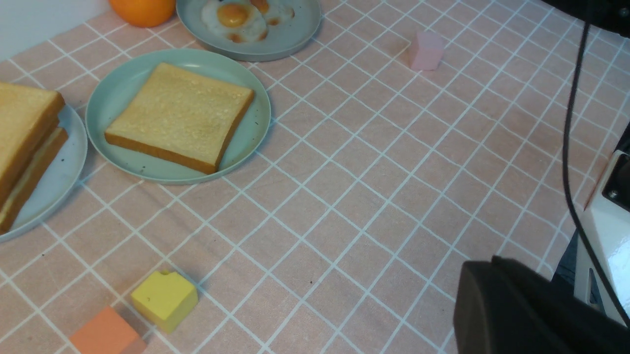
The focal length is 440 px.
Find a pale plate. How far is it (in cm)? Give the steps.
Position in the image: (57, 181)
Endpoints: (27, 231), (81, 120)
Span in pixels = √((81 − 27)² + (231 − 120)²) = 123 px
Real span ≈ 12.5 cm
Depth = focal length × real span / span in pixels = 440 × 12.5 / 123 = 44.7 cm
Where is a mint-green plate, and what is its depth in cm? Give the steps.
Position in the image: (116, 90)
Endpoints: (85, 116), (270, 116)
Span in pixels = 270 − 85 = 185 px
Real span ≈ 19.0 cm
Depth = focal length × real span / span in pixels = 440 × 19.0 / 185 = 45.2 cm
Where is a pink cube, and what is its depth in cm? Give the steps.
Position in the image: (425, 50)
Endpoints: (425, 32), (425, 70)
Span in pixels = 70 − 32 = 38 px
Real span ≈ 4.7 cm
Depth = focal length × real span / span in pixels = 440 × 4.7 / 38 = 54.4 cm
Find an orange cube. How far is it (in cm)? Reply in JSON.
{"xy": [106, 337], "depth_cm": 32.8}
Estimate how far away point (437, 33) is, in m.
0.581
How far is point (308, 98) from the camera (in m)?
0.539
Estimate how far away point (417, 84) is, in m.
0.576
